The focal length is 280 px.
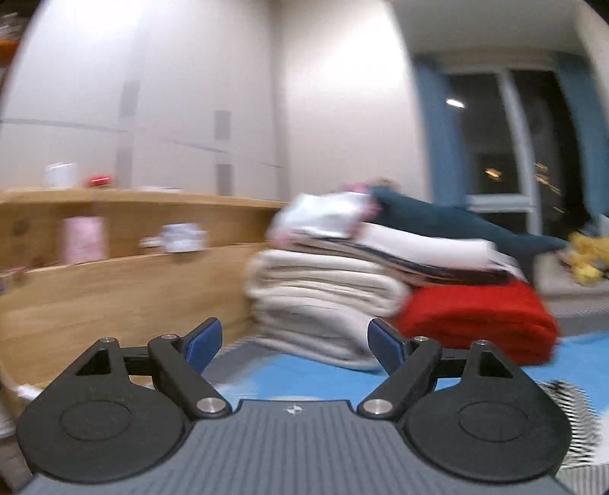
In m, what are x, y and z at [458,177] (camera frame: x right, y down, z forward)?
(1.071, -0.512, 1.630)

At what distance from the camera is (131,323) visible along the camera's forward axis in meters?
0.731

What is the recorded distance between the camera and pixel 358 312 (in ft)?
2.961

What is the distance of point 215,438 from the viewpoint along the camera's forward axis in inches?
1.88

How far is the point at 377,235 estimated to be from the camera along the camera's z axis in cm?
99.3

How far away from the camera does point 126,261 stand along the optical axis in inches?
28.68

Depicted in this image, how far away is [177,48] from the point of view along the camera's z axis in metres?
0.907

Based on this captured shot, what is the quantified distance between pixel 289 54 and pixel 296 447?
6.377 ft

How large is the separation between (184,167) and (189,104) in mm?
284

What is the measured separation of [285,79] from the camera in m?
1.511

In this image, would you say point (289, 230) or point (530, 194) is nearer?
point (289, 230)

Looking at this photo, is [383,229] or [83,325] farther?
[383,229]

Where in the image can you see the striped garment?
(571, 411)

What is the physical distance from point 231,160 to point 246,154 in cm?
11.7

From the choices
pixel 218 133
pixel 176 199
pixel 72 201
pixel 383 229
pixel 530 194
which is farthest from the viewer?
pixel 530 194

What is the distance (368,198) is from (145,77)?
992 mm

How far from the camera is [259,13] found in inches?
52.33

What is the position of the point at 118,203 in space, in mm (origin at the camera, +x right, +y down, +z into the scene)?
(-540, -151, 721)
